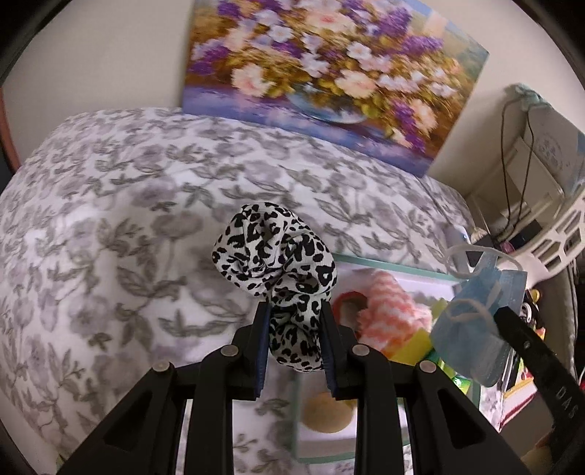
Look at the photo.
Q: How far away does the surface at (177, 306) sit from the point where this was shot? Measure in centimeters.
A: 21.7 centimeters.
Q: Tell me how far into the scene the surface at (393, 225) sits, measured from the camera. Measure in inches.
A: 14.0 inches or so.
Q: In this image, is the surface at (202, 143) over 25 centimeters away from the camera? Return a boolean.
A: True
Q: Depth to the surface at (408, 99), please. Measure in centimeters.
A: The camera is 33.3 centimeters from the surface at (408, 99).
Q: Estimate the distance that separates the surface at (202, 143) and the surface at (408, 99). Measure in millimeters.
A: The distance is about 416 millimeters.
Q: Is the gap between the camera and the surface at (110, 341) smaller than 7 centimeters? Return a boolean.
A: False
